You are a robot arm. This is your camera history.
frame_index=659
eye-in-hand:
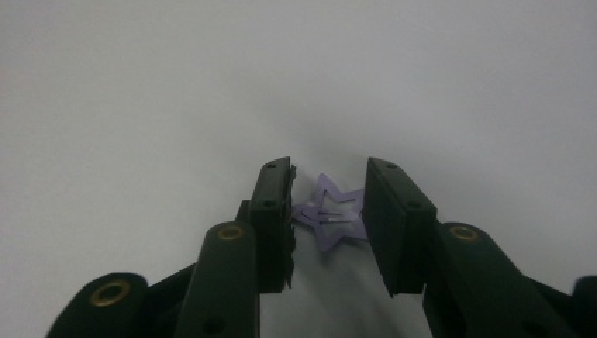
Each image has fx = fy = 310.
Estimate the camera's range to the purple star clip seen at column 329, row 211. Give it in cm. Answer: Looks like 10.5 cm.
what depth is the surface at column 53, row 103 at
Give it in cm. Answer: The depth is 13.3 cm.
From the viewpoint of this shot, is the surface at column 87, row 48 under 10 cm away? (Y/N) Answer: N
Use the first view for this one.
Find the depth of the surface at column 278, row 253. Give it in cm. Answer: That's 6.8 cm.
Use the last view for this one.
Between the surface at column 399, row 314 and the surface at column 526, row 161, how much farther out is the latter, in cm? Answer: I'd say 2.4 cm.
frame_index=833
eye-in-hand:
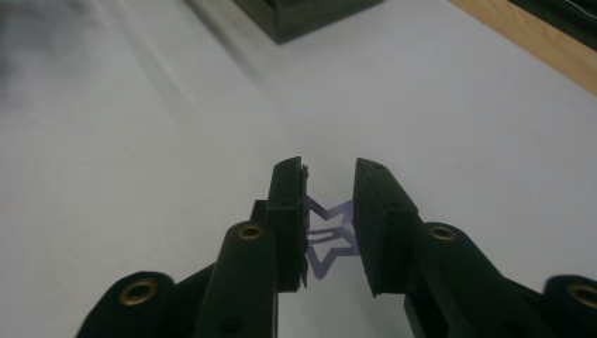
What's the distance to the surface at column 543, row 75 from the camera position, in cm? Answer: That's 26.3 cm.
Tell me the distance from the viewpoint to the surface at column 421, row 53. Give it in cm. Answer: Close to 27.4 cm.
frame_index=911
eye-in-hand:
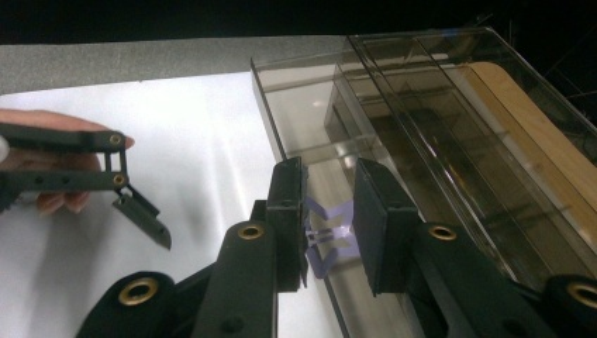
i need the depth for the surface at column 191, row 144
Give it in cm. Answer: Its depth is about 28.6 cm.
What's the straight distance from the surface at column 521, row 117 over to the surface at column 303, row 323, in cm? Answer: I'd say 23.0 cm.
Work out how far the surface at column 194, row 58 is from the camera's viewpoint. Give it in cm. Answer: Estimated at 127.0 cm.
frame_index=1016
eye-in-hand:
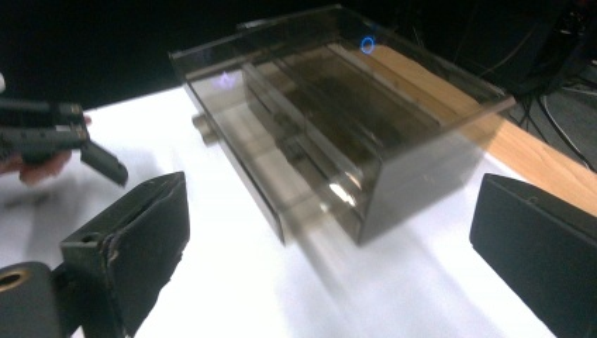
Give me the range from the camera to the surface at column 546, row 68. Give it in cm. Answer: Roughly 126.8 cm.
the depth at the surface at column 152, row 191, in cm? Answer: Somewhere near 7.5 cm.
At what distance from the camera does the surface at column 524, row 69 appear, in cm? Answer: 121.3 cm.
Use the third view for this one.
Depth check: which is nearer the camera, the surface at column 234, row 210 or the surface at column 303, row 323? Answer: The surface at column 303, row 323 sits closer.
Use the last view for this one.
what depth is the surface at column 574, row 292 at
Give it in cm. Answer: The surface at column 574, row 292 sits about 6.4 cm away.
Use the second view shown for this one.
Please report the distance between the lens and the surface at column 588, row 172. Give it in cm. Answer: Approximately 21.4 cm.
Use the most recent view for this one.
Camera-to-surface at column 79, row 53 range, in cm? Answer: Approximately 94.4 cm.
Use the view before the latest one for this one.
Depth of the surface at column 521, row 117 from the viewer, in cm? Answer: About 24.0 cm.
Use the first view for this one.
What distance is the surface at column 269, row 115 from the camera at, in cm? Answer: Looks like 13.0 cm.
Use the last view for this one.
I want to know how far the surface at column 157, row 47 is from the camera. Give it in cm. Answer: 105.8 cm.
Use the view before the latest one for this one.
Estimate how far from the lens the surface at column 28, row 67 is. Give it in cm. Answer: That's 117.7 cm.
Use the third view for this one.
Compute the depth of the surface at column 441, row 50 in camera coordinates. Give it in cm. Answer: Around 25.6 cm.
